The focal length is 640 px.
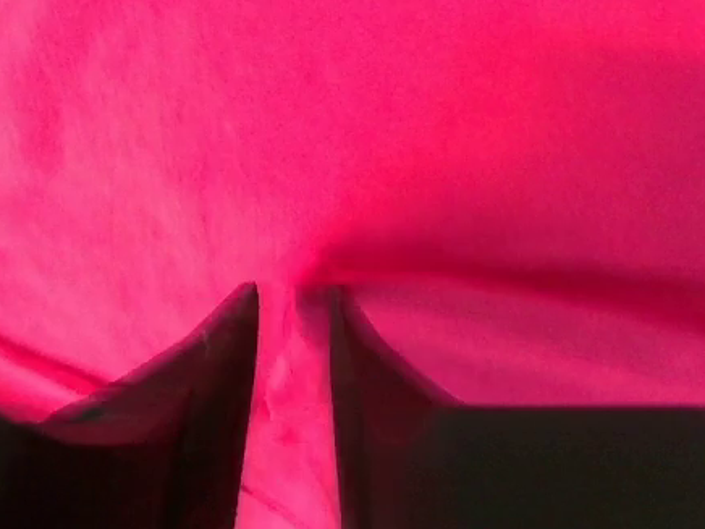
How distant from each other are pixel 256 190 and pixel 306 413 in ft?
0.230

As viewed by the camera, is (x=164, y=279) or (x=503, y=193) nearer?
(x=503, y=193)

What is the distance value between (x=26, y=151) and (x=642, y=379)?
172 millimetres

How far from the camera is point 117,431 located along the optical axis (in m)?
0.072

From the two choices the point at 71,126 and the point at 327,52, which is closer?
the point at 327,52

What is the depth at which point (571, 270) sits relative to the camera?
0.458 ft

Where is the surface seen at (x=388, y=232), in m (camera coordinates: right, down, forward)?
(0.008, -0.008, 0.150)

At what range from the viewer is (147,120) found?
6.22 inches

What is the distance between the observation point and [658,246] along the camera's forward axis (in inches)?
5.14

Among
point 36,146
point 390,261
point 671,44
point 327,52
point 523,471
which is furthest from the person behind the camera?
point 36,146

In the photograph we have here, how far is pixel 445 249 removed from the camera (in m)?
0.147

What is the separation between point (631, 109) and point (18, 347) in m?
0.212

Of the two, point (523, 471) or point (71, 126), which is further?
point (71, 126)

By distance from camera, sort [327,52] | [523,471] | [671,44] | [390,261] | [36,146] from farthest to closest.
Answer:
[36,146]
[390,261]
[327,52]
[671,44]
[523,471]

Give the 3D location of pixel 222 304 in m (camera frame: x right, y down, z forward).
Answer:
(-0.036, 0.011, 0.177)

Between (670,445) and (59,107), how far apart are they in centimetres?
17.1

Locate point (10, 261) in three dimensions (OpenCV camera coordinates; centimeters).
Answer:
(-11.4, -0.1, 20.4)

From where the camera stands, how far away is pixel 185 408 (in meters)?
0.099

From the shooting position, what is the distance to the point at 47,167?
178 millimetres

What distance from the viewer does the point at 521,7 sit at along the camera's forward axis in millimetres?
116

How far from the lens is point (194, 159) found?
6.25 inches

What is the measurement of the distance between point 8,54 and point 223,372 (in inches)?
4.21
